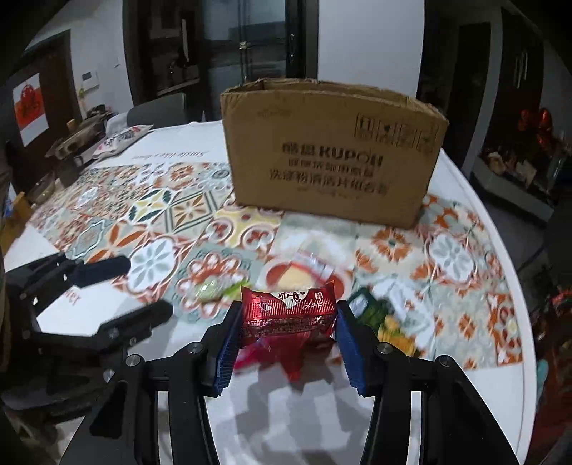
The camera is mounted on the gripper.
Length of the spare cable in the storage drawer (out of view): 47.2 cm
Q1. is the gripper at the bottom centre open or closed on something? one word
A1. Closed

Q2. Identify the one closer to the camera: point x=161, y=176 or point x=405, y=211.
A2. Point x=405, y=211.

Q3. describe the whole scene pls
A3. A black gripper holds a shiny red packet above a white table with a colourful patterned tile-style covering. More packets lie on the table in front of a brown cardboard box, and another black robotic gripper is at the left. Behind the table are a chair, a dark-framed glass door or cabinet and other household items.

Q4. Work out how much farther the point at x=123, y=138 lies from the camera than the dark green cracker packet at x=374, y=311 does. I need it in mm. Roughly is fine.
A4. About 361 mm.

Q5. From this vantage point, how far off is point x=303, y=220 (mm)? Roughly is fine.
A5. About 272 mm.

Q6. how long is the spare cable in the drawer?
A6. The spare cable is 47.2 cm long.

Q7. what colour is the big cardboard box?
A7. The cardboard box is brown.

